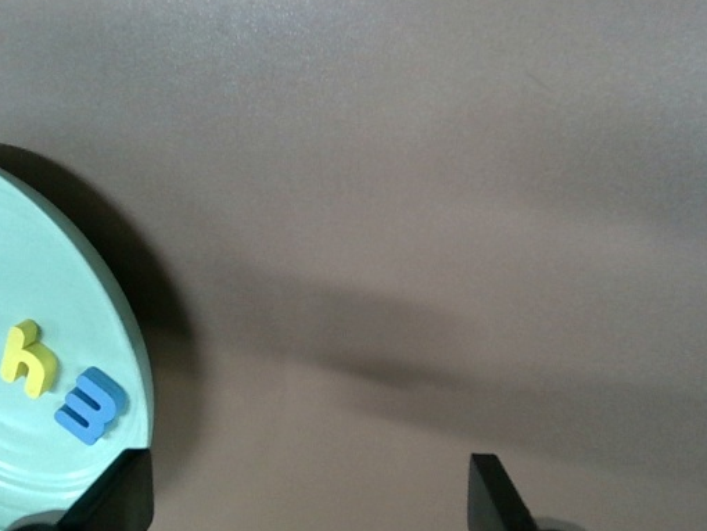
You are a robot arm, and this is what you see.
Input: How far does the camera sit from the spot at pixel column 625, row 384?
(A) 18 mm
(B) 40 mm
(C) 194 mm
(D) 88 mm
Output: C
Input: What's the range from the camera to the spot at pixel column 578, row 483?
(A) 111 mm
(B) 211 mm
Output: B
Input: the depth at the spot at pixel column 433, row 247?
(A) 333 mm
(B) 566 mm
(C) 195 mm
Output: C
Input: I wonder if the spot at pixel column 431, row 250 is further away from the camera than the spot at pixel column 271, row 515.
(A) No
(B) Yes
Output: A
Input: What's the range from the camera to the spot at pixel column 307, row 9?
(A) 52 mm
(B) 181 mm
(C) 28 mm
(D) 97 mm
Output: B
